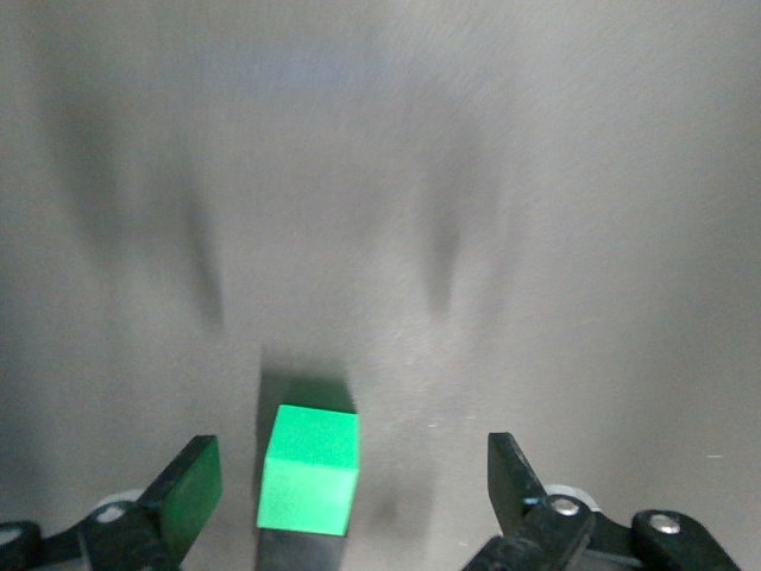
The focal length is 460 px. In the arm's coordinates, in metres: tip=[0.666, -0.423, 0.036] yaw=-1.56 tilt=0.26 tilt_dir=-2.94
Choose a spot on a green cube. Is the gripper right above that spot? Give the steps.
Green cube: pixel (309, 469)
Where the gripper would land: (355, 398)
Error right in the image ≈ -0.017 m
Error up in the image ≈ -0.004 m
Image right, in the arm's axes = (cos(yaw), sin(yaw)) = (cos(-1.56), sin(-1.56)) = (0.011, -1.000)
Image up, in the arm's axes = (-sin(yaw), cos(yaw)) = (1.000, 0.011)
Move = error right · image right + error up · image up = -0.017 · (0.011, -1.000) + (-0.004) · (1.000, 0.011) = (-0.004, 0.017) m
Goal = tip + move = (0.666, -0.423) + (-0.004, 0.017) = (0.662, -0.406) m
Length of the move = √((-0.004)² + 0.017²) = 0.017 m
Lined up (within 0.02 m)? 0.017 < 0.02, so yes
